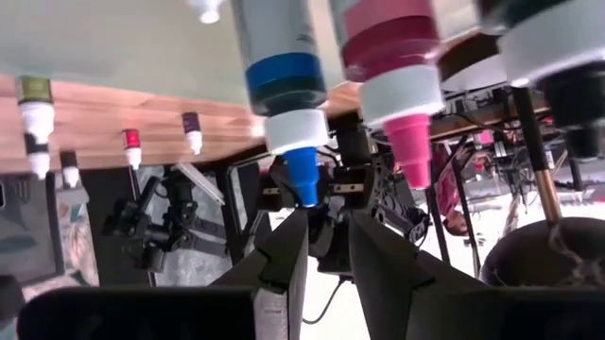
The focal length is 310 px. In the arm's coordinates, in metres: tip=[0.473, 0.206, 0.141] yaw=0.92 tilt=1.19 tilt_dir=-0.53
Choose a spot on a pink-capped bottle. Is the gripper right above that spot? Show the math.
Pink-capped bottle: at (397, 70)
Where the gripper would land: above the image
Error right in the image ~ 0.033 m
Error up in the image ~ 0.015 m (measured in the arm's xy plane; from this camera angle, the point appears below the landing spot)
Image right, in the arm's axes = (cos(yaw), sin(yaw)) = (cos(0.92), sin(0.92)) = (0.606, 0.796)
Image up, in the arm's axes = (-sin(yaw), cos(yaw)) = (-0.796, 0.606)
Move = error right * image right + error up * image up = 0.033 * (0.606, 0.796) + 0.015 * (-0.796, 0.606) = (0.008, 0.035) m
Target = tip + move = (0.473, 0.206) + (0.008, 0.035) = (0.481, 0.241) m
Distance to move = sqrt(0.008**2 + 0.035**2) = 0.036 m
Lined up (within 0.02 m)? 0.036 >= 0.02, so no
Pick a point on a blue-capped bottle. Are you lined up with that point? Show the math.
Blue-capped bottle: at (283, 85)
Where the gripper would land: above the image
Error right in the image ~ -0.003 m
Error up in the image ~ -0.009 m
Image right, in the arm's axes = (cos(yaw), sin(yaw)) = (cos(0.92), sin(0.92)) = (0.606, 0.796)
Image up, in the arm's axes = (-sin(yaw), cos(yaw)) = (-0.796, 0.606)
Move = error right * image right + error up * image up = -0.003 * (0.606, 0.796) + (-0.009) * (-0.796, 0.606) = (0.005, -0.008) m
Target = tip + move = (0.473, 0.206) + (0.005, -0.008) = (0.478, 0.198) m
Distance to move = sqrt(0.005**2 + (-0.008)**2) = 0.009 m
Lined up (within 0.02 m)? 0.009 < 0.02, so yes
